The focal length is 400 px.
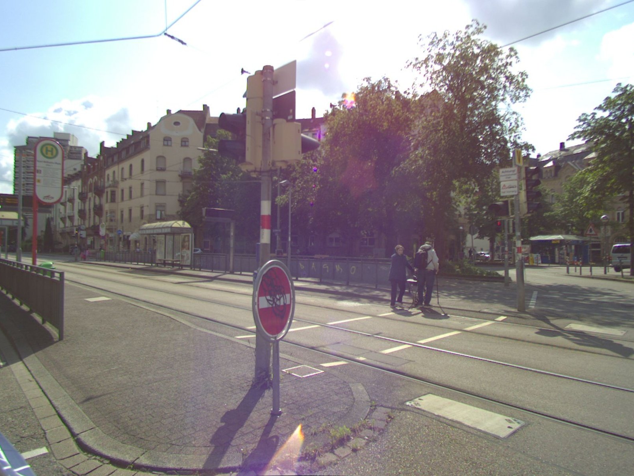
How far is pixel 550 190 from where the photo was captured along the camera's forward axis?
213 feet

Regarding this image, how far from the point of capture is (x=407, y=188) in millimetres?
19603

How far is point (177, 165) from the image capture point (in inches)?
2211

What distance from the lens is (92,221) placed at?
7558 centimetres

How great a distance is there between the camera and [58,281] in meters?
5.85

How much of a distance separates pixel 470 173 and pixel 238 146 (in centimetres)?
1777

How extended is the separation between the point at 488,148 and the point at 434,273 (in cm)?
1491

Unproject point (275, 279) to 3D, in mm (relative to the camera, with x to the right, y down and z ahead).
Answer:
(-1878, 1794, 17735)

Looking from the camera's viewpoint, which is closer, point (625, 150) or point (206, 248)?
point (625, 150)

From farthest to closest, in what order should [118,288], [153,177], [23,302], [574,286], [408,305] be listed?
[153,177], [574,286], [118,288], [408,305], [23,302]

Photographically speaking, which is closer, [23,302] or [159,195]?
[23,302]

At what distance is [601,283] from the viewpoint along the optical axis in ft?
64.9

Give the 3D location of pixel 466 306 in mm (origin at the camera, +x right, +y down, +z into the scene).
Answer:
(3650, 1626, 9797)

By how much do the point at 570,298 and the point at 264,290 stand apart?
9.97 m

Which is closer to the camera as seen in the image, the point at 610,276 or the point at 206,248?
the point at 610,276

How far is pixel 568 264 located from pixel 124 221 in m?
61.4

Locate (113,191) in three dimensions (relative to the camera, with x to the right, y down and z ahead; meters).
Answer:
(-34.20, -7.60, 65.02)

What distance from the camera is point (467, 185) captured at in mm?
23096

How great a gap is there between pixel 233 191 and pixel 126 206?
34069 mm

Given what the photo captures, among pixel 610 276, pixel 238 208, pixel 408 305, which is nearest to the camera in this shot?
pixel 408 305

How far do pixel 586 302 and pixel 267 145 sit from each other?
12034mm

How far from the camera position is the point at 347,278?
14.7 meters

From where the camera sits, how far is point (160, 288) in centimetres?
1444
